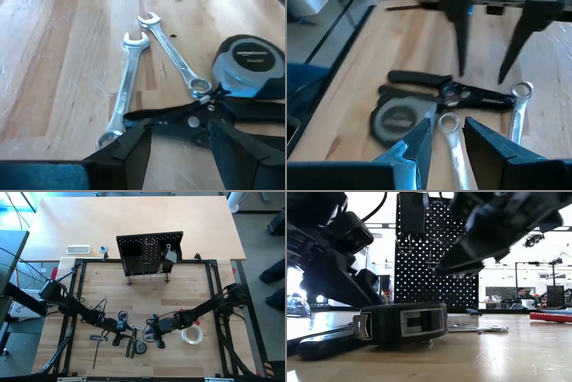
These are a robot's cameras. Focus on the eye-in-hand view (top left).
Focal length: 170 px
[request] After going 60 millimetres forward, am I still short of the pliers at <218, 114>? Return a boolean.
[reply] false
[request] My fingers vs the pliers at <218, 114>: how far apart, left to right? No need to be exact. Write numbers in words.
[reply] right by thirty-one millimetres
